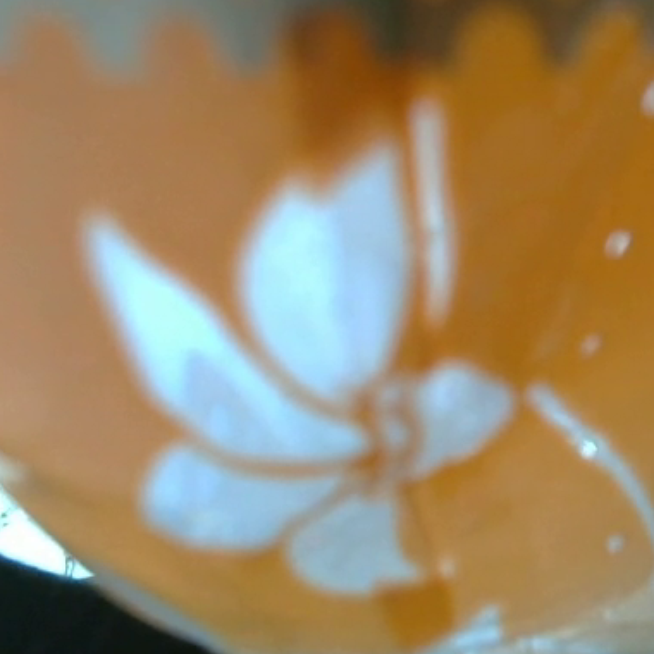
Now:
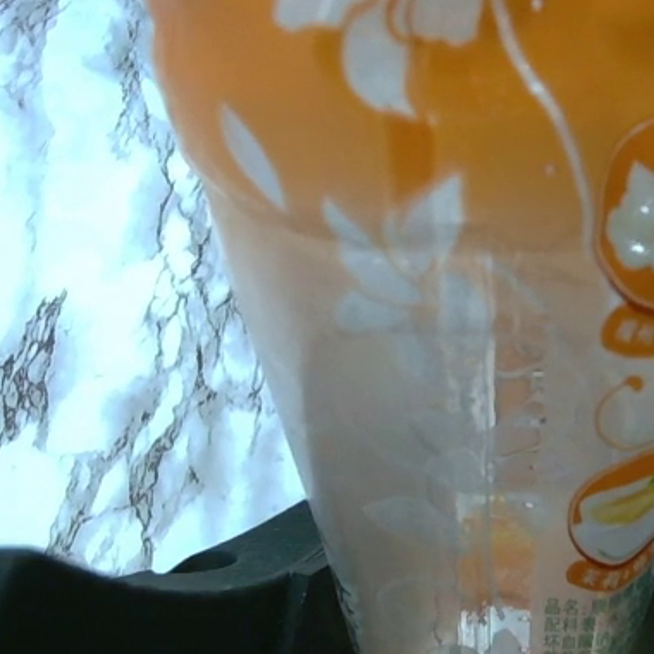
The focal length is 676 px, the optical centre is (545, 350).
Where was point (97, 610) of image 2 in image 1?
on the gripper
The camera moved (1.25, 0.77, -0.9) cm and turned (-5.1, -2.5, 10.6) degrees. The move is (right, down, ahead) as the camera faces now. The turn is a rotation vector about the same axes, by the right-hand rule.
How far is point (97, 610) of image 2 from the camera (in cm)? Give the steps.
In image 1: it moves with the camera, so can't triangulate
Estimated depth ≈ 4.1 cm
